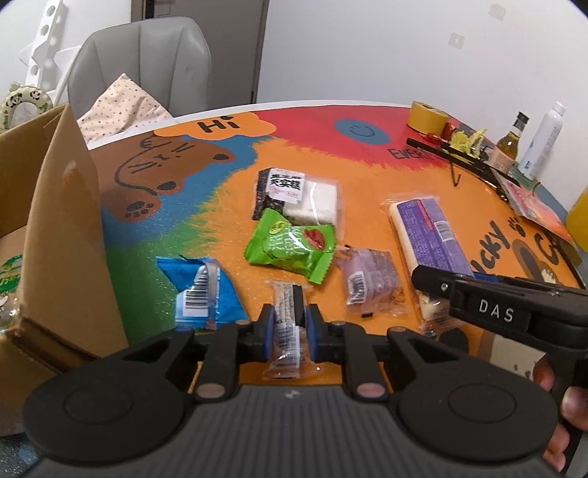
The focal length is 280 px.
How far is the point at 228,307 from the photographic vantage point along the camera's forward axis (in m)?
0.15

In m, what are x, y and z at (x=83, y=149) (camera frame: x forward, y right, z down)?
(0.157, -0.161, -0.075)

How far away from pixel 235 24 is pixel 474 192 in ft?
5.86

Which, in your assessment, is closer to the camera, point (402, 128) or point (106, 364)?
point (106, 364)

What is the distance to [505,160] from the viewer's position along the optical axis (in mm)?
391

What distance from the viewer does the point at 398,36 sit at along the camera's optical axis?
755mm

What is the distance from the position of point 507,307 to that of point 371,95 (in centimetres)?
114.9

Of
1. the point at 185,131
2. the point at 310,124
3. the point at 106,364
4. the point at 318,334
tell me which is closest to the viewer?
the point at 106,364

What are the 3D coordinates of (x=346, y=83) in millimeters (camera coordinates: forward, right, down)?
(1085, 256, -749)

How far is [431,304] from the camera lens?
173 millimetres

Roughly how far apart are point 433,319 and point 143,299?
0.20m

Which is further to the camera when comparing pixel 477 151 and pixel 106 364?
pixel 477 151

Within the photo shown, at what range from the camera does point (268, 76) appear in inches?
63.19

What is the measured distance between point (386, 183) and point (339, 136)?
11.4 cm

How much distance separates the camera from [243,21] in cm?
132.4

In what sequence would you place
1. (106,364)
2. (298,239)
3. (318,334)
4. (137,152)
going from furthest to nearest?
1. (137,152)
2. (298,239)
3. (318,334)
4. (106,364)

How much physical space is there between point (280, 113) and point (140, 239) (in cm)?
30.9

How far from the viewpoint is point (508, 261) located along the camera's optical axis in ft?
0.82

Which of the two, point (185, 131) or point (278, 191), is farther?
point (185, 131)

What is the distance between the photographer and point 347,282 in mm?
181

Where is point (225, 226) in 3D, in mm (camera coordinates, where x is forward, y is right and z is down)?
(221, -53, -16)

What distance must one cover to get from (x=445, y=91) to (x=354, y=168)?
2.423 feet

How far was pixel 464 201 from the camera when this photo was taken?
12.42 inches
